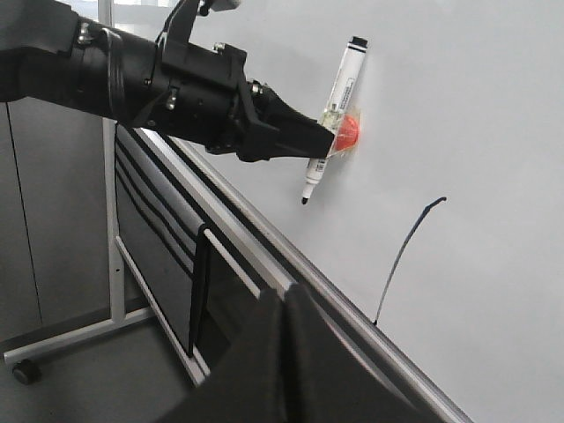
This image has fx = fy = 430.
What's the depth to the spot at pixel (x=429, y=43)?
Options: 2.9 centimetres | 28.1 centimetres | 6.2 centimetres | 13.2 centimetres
28.1 centimetres

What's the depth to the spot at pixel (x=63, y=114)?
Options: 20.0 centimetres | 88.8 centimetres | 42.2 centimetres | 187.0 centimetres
88.8 centimetres

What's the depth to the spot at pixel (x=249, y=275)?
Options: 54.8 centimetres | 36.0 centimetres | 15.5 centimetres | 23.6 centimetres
54.8 centimetres

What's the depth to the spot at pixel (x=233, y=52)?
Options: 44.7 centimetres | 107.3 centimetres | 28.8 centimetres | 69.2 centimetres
28.8 centimetres

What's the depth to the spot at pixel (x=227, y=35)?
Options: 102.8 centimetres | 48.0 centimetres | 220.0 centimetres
48.0 centimetres

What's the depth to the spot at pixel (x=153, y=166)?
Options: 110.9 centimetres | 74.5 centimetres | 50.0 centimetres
74.5 centimetres

